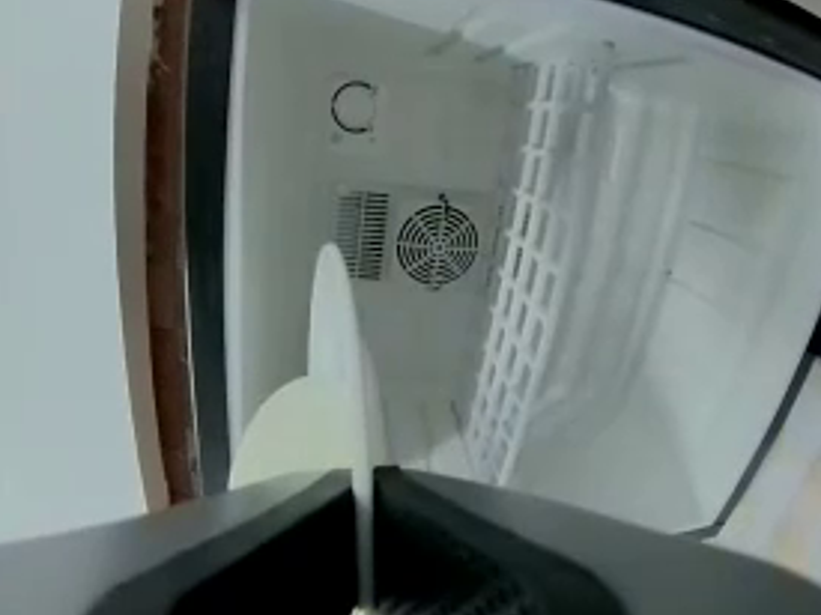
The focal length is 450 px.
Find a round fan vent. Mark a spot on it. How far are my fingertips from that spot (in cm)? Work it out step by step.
Where the fingertips would meet: pixel (332, 465), depth ~ 10.7 cm
Round fan vent: pixel (437, 243), depth ~ 43.6 cm
Ahead = object depth - fingertip depth = 43.6 - 10.7 = 32.9 cm
Right of the fingertips ~ 8.2 cm
Down from the fingertips ~ -6.3 cm
Distance = sqrt(ahead**2 + right**2 + down**2) = sqrt(32.9**2 + 8.2**2 + (-6.3)**2) = 34.5 cm
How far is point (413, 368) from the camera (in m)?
0.48
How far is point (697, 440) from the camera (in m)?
0.35
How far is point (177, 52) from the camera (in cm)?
56.8
